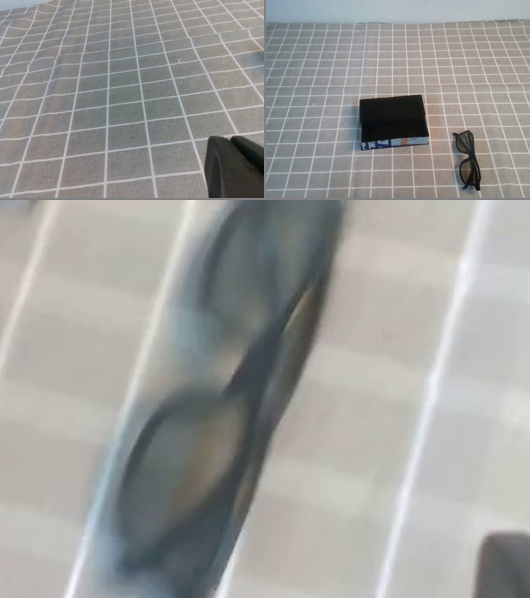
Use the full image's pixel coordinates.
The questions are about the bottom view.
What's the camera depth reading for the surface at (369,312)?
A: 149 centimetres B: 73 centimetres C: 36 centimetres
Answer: C
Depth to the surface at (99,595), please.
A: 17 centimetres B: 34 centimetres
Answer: B
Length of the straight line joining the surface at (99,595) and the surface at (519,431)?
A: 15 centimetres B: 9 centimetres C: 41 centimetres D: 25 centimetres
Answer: A
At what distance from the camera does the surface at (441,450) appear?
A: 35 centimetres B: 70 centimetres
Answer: A
